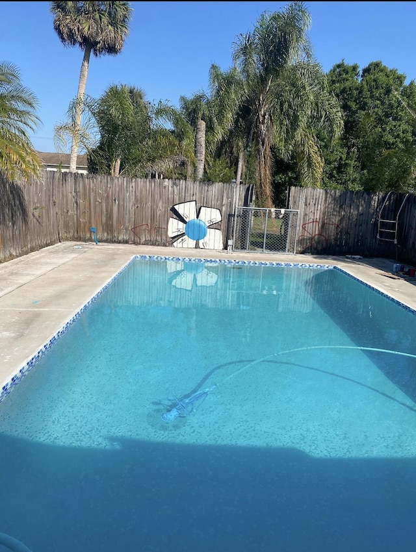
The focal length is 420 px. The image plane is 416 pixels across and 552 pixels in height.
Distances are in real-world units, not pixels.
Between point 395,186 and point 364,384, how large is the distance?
36.3ft

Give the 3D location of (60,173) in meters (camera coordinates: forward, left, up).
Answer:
(12.74, 4.44, 3.08)

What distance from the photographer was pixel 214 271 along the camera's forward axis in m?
10.8

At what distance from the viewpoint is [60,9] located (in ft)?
53.9

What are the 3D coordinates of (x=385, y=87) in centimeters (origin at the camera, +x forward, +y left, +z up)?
(2430, -1015, 1082)

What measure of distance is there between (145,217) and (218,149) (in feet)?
24.8

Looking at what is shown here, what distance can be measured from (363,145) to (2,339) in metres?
22.0

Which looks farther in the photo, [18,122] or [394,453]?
[18,122]

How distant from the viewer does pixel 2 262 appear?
925 cm

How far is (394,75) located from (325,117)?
1448cm

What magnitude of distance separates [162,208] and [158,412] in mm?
9950

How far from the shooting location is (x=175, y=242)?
44.7 feet

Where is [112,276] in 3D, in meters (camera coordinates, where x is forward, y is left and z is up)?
(8.70, 1.97, -0.01)

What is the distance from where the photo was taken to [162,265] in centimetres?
1109

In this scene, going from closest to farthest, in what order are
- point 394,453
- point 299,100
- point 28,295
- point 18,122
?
point 394,453
point 28,295
point 18,122
point 299,100

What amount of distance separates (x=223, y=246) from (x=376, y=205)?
16.4 ft

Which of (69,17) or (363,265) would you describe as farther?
(69,17)

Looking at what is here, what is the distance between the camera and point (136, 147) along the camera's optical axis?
14.7 meters

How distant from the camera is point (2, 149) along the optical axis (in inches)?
291

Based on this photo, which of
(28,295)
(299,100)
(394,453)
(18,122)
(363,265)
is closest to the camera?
(394,453)

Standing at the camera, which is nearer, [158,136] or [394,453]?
[394,453]

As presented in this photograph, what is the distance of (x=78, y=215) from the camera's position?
43.7 feet

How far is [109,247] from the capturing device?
1265 centimetres
